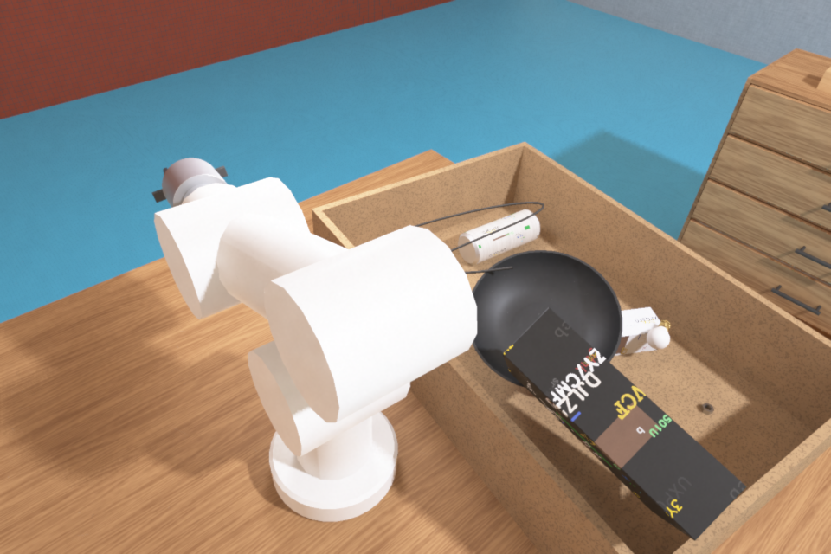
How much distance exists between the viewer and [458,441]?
680 mm

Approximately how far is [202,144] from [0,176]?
701 millimetres

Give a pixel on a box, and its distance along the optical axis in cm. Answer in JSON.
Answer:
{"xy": [621, 426], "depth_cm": 47.2}

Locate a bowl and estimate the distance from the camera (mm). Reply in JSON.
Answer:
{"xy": [537, 291], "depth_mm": 755}

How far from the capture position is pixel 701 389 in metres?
0.770

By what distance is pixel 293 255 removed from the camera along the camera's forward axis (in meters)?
0.453

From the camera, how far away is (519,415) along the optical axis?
727 millimetres

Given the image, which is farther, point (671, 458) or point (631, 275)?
point (631, 275)

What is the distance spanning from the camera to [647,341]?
0.800m

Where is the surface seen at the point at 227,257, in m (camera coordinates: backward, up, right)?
(-0.506, 0.017, -0.161)

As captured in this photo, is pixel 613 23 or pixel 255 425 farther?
pixel 613 23

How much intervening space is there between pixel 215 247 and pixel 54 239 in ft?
5.470

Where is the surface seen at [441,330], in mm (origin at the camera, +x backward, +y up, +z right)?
(-403, -36, 18)

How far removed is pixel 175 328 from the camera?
0.809 m

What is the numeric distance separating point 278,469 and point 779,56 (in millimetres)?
3689

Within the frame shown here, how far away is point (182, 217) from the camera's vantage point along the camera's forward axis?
1.718ft

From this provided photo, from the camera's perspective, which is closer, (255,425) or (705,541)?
(705,541)

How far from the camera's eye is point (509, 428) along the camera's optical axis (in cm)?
57.3

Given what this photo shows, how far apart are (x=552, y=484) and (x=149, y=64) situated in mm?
2830
